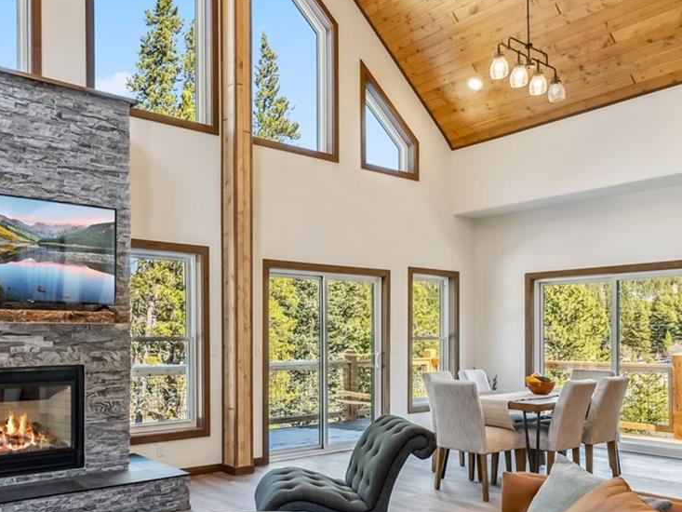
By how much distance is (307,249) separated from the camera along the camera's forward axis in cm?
709

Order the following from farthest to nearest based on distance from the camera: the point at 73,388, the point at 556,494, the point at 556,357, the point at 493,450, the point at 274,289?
the point at 556,357 > the point at 274,289 > the point at 493,450 > the point at 73,388 > the point at 556,494

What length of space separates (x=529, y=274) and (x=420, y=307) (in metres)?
1.32

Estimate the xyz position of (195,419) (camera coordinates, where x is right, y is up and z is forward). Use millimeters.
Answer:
(-1351, -1521, 6031)

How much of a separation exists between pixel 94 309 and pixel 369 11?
4.86 meters

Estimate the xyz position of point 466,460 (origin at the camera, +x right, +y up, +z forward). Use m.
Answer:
(1.10, -1.87, 6.25)

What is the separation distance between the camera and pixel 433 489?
5.59m

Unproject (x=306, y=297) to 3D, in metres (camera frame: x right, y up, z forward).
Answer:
(-0.39, -0.46, 7.18)

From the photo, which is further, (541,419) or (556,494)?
(541,419)

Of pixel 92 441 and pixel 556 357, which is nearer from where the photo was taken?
pixel 92 441

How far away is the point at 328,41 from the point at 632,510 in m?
6.46

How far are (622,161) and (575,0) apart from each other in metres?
1.62

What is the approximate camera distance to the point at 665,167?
284 inches

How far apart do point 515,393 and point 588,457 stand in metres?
0.87

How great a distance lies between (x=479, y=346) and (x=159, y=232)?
4.77 meters

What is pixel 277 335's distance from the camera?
6865 millimetres

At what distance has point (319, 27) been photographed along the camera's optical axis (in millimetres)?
7684

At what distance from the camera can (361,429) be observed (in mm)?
7661

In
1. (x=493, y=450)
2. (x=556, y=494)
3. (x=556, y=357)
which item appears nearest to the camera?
(x=556, y=494)

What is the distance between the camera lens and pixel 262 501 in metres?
3.42

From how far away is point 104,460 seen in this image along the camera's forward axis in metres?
4.67

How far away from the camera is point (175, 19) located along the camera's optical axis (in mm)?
6437

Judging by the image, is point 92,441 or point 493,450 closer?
point 92,441
